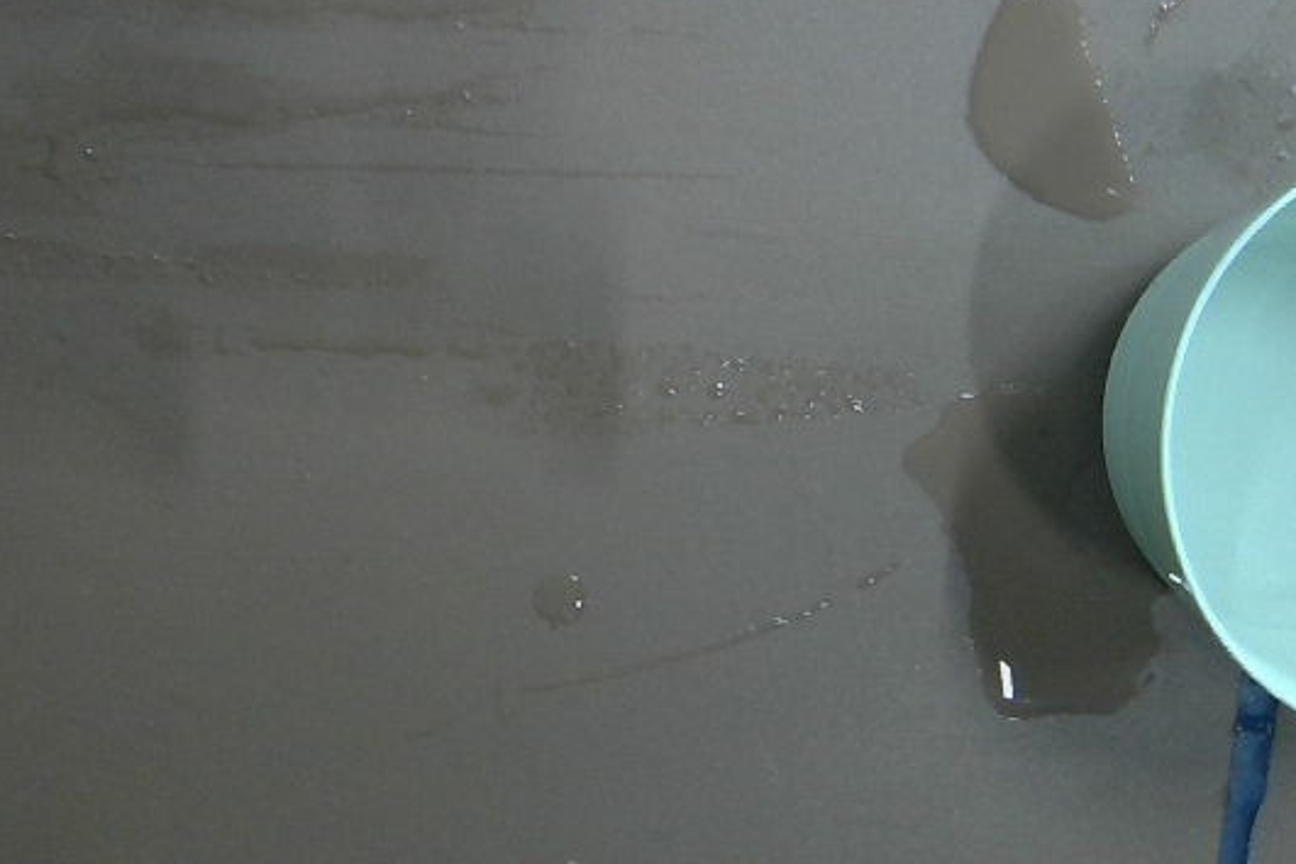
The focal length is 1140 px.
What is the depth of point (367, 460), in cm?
24.7
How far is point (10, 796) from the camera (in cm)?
23.9
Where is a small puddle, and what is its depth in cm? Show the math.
Position in the image: (1009, 462)
Endpoints: (988, 394), (1099, 712)
Apparent size = √((1099 - 988)² + (712 - 394)²) = 337 px
True size ≈ 8.0 cm
Depth = focal length · true size / apparent size = 1140 · 8.0 / 337 = 27.1 cm
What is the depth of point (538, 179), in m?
0.251
